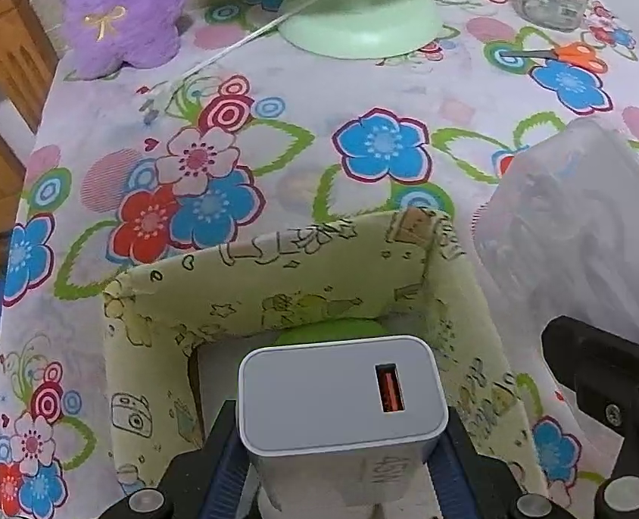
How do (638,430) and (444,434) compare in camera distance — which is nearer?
(638,430)

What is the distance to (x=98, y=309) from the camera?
30.2 cm

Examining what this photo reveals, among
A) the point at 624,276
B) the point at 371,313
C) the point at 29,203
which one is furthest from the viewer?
the point at 29,203

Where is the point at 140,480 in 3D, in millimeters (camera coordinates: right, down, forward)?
(-70, 84, 155)

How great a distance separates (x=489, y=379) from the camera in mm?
169

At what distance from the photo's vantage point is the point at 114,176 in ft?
1.19

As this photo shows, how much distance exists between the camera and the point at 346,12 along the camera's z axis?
1.392 ft

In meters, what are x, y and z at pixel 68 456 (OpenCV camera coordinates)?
(-0.165, 0.124, 0.251)

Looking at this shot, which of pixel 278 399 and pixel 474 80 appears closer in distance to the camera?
pixel 278 399

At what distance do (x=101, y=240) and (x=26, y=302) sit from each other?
80 millimetres

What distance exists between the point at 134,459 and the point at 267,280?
0.330 ft

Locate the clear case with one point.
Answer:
(612, 257)

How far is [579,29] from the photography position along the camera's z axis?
44.8 cm

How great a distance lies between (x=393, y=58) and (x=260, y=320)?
30.1cm

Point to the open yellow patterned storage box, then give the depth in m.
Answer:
(150,348), 0.203 m

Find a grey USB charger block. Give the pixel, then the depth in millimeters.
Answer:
(343,397), 104 millimeters

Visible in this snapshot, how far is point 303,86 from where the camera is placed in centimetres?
40.0

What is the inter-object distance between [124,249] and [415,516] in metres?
0.27

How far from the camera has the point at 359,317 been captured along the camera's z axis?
265 mm

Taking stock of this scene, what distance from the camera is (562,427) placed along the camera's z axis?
240 mm
